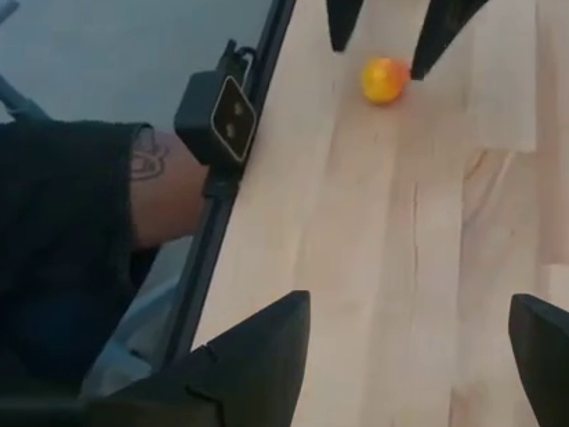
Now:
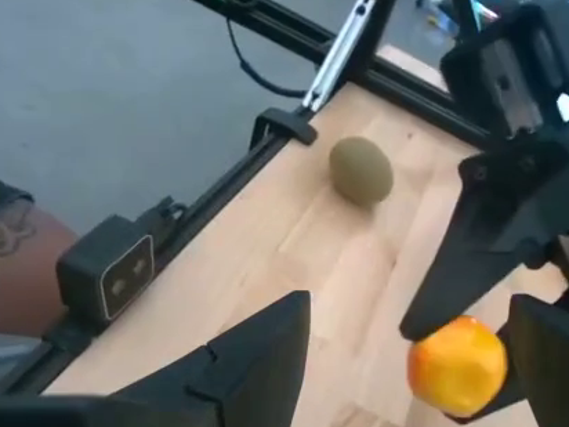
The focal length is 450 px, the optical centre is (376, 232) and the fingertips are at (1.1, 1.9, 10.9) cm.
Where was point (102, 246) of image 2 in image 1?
[199, 100]
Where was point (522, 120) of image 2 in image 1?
out of view
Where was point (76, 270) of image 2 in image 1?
[190, 128]
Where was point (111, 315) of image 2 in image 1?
[240, 156]
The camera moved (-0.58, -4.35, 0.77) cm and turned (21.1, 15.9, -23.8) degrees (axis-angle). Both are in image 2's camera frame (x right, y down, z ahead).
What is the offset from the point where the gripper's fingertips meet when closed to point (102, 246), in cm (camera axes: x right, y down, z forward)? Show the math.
Match in image 1: (199, 100)
Lens distortion: small
Corrected for the turn = (199, 100) rotated by (-21.1, -15.9, 23.8) degrees = (99, 168)
Shift in y = 168 - 246 = -78 px
Pixels from centre = 168 - 232 = -64 px
Depth = (focal length × move down - pixels from centre × move ahead) / shift = (450 × (-4.35) - (-64) × 0.77) / (-78) = (-1957.5 - (-49.28)) / (-78) = -1908.22 / (-78) = 24.5 cm
Right of the camera ≈ -15.1 cm
Down from the camera ≈ 0.8 cm
Offset = (right, down, depth) - fingertips = (-15.1, 0.8, 24.5) - (1.1, 1.9, 10.9) = (-16.2, -1.1, 13.6) cm
Is that point where the fingertips would close? no
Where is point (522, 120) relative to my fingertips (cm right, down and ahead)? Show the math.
Match in image 1: out of view, so can't triangulate
Depth ≈ 16.8 cm
Right of the camera = (x - centre x) × depth / focal length = (522 - 376) × 16.8 / 450 = 5.5 cm
Down from the camera = (y - centre y) × depth / focal length = (120 - 232) × 16.8 / 450 = -4.2 cm
Offset = (right, down, depth) - fingertips = (5.5, -4.2, 16.8) - (1.1, 1.9, 10.9) = (4.4, -6.1, 5.9) cm
Is that point where the fingertips would close? no
